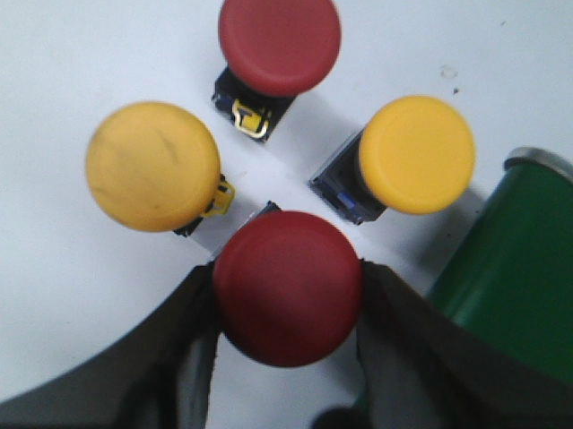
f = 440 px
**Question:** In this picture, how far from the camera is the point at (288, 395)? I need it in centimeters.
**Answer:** 20.9 centimeters.

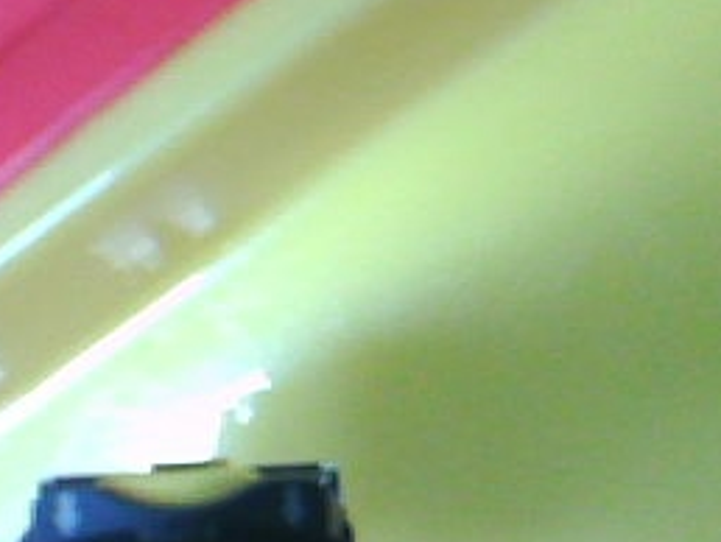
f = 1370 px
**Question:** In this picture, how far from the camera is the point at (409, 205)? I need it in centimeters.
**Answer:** 19.8 centimeters.

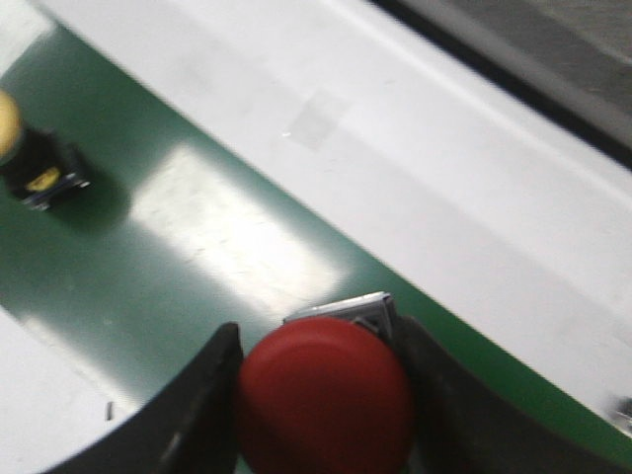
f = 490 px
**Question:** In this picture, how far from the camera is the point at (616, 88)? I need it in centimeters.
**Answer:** 29.2 centimeters.

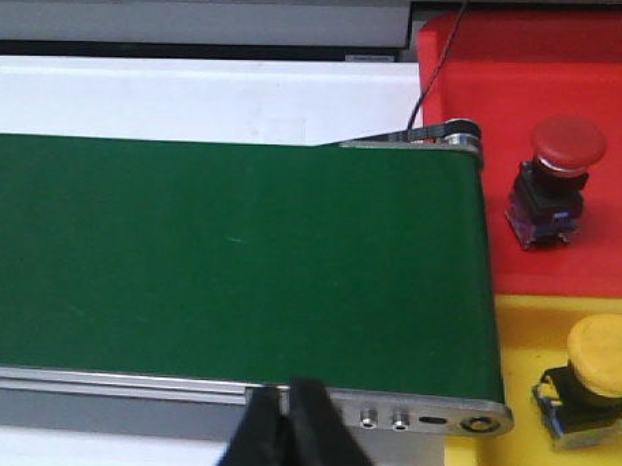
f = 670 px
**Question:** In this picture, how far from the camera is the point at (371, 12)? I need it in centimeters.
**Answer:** 51.3 centimeters.

